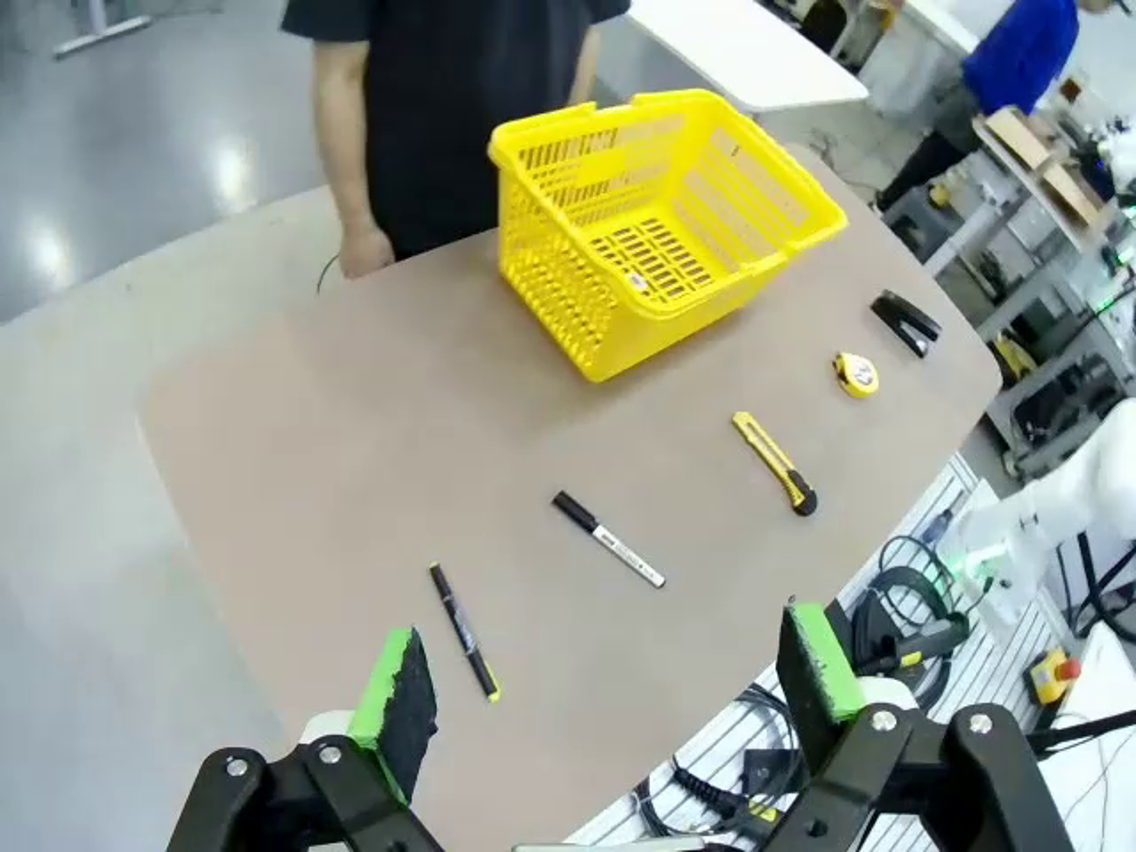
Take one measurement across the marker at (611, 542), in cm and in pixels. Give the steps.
True size ≈ 13.7 cm
Endpoints: (556, 495), (661, 585)
Apparent size = sqrt((661 - 556)^2 + (585 - 495)^2) = 138 px
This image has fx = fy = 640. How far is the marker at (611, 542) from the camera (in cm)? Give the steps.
Distance from the camera = focal length * true size / apparent size = 640 * 13.7 / 138 = 63.5 cm
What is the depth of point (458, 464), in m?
0.618
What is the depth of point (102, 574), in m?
1.173
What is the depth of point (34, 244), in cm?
149.0
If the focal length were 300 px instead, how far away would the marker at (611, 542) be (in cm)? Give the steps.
Distance from the camera = focal length * true size / apparent size = 300 * 13.7 / 138 = 29.8 cm
